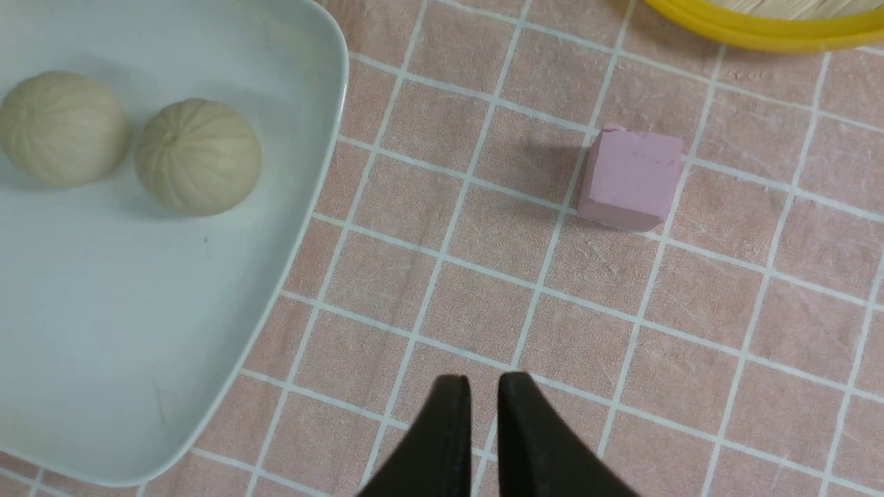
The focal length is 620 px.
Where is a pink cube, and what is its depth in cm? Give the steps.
Pixel: (629, 177)
Edge pixels: (620, 229), (639, 132)
Size in the image = √((639 − 620)² + (229 − 132)²) = 99 px
True size ≈ 4.5 cm
Distance = focal length × true size ÷ size in the image = 620 × 4.5 ÷ 99 = 28.2 cm
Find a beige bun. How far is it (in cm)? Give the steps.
Pixel: (63, 128)
Edge pixels: (65, 71), (65, 187)
Size in the image = 187 − 71 = 116 px
True size ≈ 5.1 cm
Distance = focal length × true size ÷ size in the image = 620 × 5.1 ÷ 116 = 27.3 cm
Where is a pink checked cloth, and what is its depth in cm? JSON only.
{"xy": [726, 310], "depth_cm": 29.0}
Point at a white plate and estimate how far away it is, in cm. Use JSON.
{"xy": [139, 330], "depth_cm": 29.0}
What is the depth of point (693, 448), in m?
0.282
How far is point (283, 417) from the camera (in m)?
0.291
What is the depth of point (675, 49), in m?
0.308
